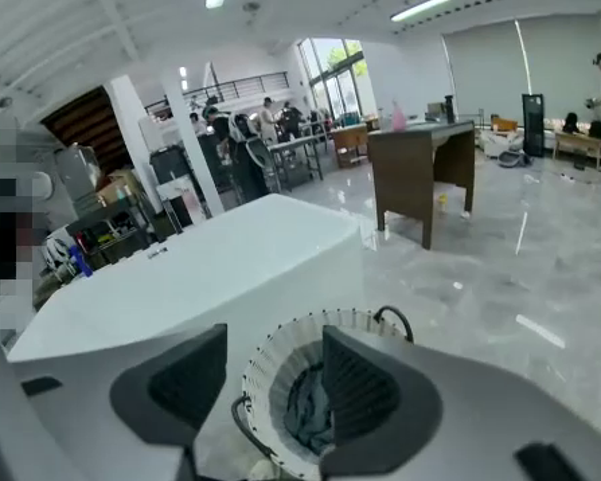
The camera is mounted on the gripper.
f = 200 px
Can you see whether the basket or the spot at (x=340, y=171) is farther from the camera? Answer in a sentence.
Of the basket and the spot at (x=340, y=171), the one farther from the camera is the spot at (x=340, y=171).

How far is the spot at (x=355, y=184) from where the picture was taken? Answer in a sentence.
In this image, the depth of the spot at (x=355, y=184) is roughly 9.7 ft.

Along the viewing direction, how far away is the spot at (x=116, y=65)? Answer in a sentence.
From the lens, the spot at (x=116, y=65) is about 5.0 ft away.

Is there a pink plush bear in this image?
No

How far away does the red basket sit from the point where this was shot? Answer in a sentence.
This image doesn't seem to have a red basket in it.

